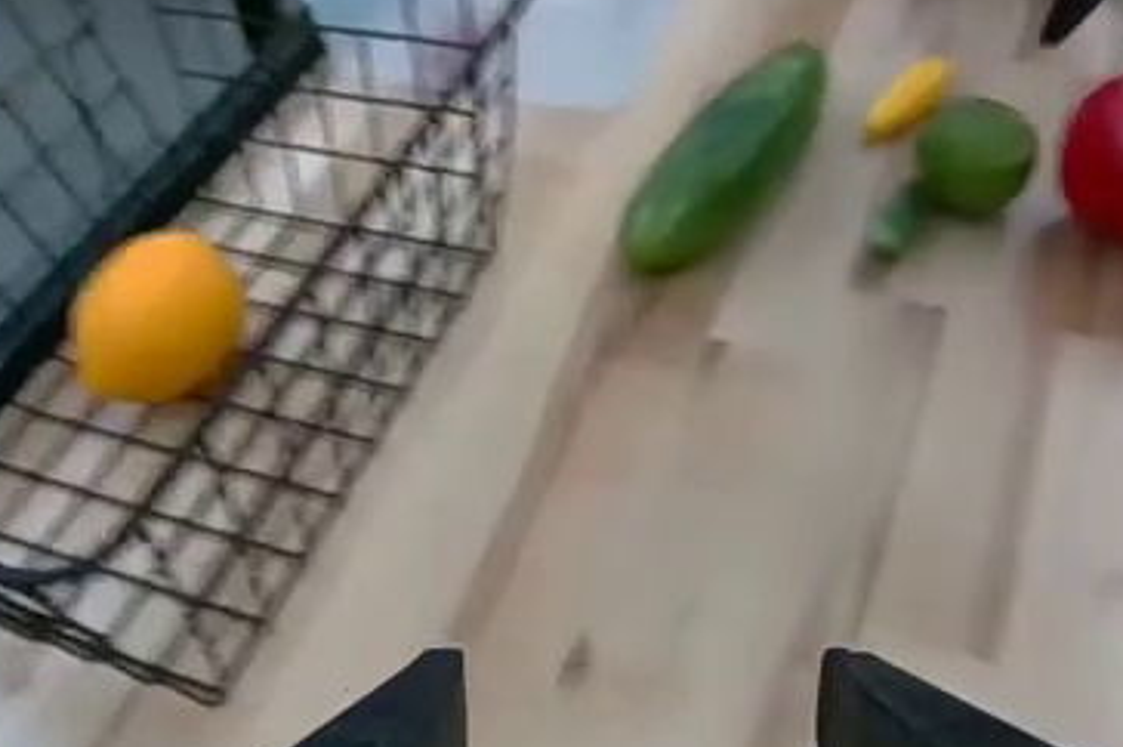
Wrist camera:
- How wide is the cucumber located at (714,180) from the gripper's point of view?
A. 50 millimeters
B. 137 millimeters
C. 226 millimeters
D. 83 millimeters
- A. 50 millimeters
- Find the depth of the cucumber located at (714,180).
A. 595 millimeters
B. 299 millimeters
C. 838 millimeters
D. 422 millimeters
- D. 422 millimeters
